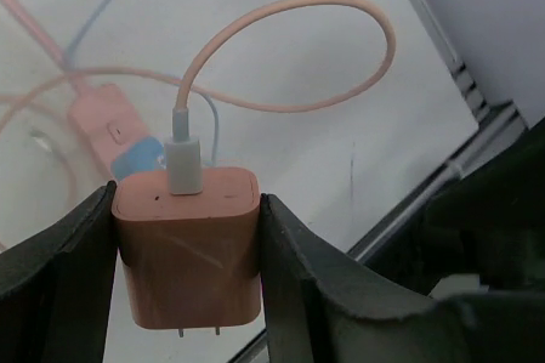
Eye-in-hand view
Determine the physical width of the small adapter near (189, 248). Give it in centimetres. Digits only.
3.9

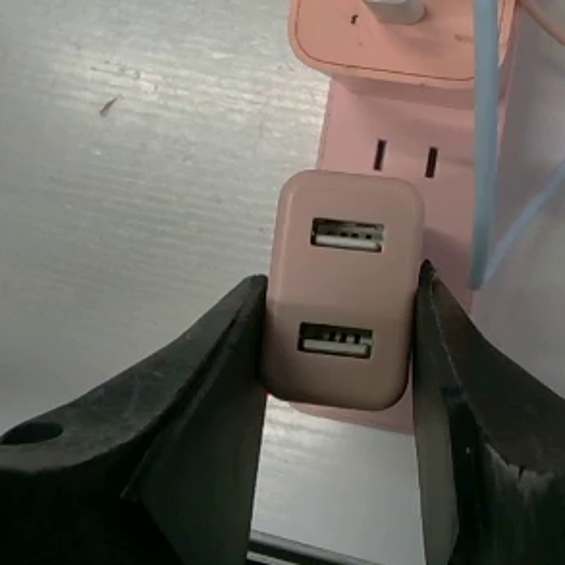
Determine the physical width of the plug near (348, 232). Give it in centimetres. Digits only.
2.5

